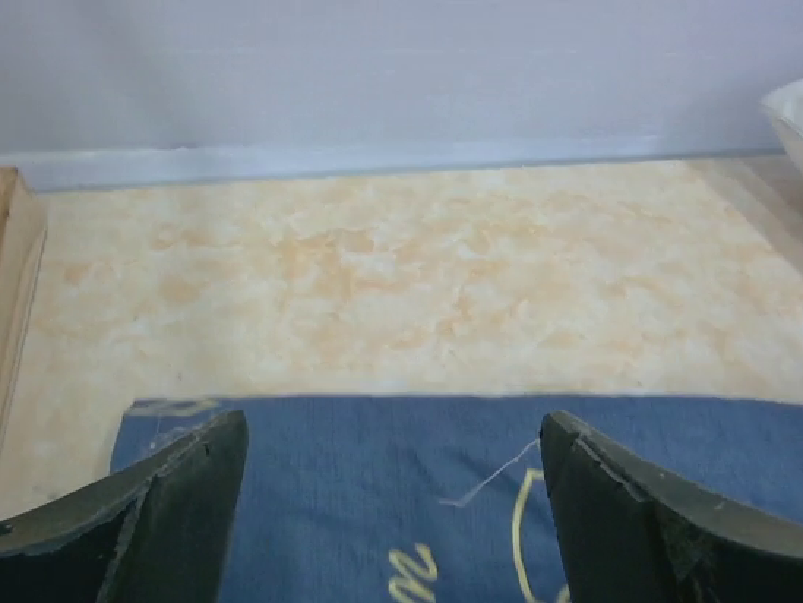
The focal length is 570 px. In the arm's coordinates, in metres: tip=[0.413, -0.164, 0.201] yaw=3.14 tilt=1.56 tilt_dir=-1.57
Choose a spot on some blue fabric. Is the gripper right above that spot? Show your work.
Blue fabric: pixel (348, 549)
Where the gripper would land: (360, 601)
Gap right in the picture: about -0.007 m
Gap up in the picture: about 0.023 m
Picture right, in the arm's axes = (cos(yaw), sin(yaw)) = (cos(3.14), sin(3.14)) = (-1.000, 0.002)
Picture up, in the arm's axes = (-sin(yaw), cos(yaw)) = (-0.002, -1.000)
Move = gap right * picture right + gap up * picture up = -0.007 * (-1.000, 0.002) + 0.023 * (-0.002, -1.000) = (0.007, -0.023) m
New position = tip + move = (0.413, -0.164) + (0.007, -0.023) = (0.420, -0.187) m
Length of the move = sqrt(0.007^2 + (-0.023)^2) = 0.024 m
Lined up (within 0.02 m)? 0.024 >= 0.02, so no
